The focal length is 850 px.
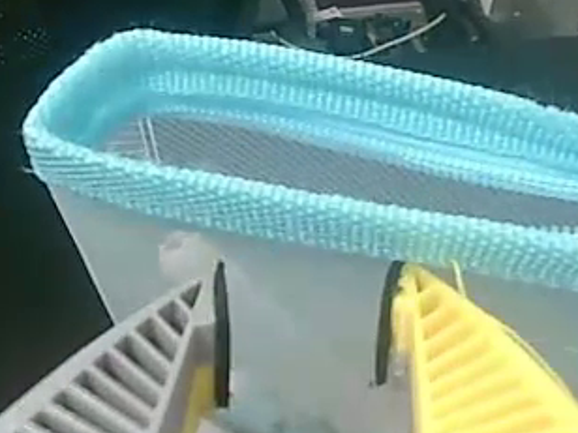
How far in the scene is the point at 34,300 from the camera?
0.417 m

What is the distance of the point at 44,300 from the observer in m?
0.416

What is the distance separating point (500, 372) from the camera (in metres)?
0.113

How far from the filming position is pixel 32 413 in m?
0.106

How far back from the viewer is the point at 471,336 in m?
0.122

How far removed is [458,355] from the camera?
0.119 metres

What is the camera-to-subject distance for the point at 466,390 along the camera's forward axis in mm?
111

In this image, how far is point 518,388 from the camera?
10.9cm
